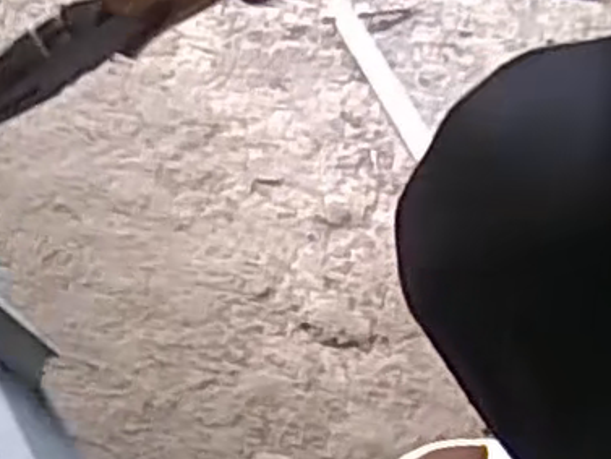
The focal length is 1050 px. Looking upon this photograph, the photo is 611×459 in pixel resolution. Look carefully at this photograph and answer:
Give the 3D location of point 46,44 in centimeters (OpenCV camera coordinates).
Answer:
(-8.9, -6.3, 35.9)

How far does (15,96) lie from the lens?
1.192 feet

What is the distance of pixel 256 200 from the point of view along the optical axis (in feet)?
2.772

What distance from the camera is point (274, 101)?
3.007 ft

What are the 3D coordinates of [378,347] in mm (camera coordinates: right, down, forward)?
(52, 87, 761)

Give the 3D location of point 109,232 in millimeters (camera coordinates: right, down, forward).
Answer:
(-152, 3, 801)

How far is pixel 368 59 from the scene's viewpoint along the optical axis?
95.8cm

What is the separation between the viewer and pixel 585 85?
338 millimetres

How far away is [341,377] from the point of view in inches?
29.23

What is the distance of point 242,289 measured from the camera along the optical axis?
78.4cm

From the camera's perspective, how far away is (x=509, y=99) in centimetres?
34.1

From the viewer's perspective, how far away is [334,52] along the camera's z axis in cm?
95.9

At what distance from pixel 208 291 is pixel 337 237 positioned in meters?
0.117
